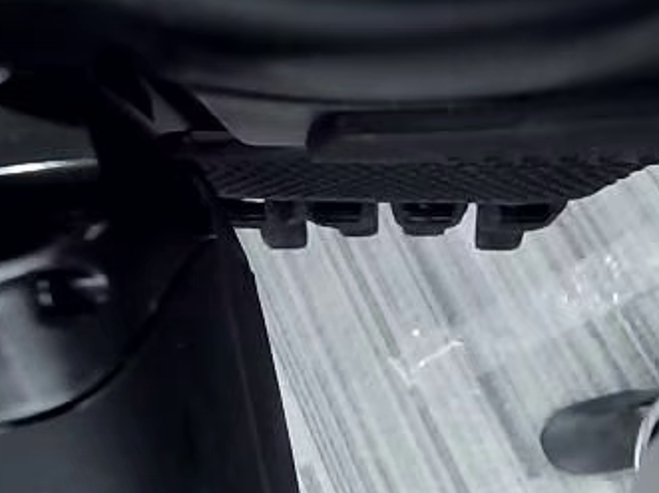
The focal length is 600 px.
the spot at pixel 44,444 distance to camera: 46 millimeters
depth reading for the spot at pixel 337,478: 588 millimeters
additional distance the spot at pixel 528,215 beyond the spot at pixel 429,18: 45 millimeters
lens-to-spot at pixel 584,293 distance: 563 millimeters
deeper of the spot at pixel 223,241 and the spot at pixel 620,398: the spot at pixel 620,398
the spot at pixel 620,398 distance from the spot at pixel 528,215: 504 millimeters
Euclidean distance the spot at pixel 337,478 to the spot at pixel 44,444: 587 millimeters
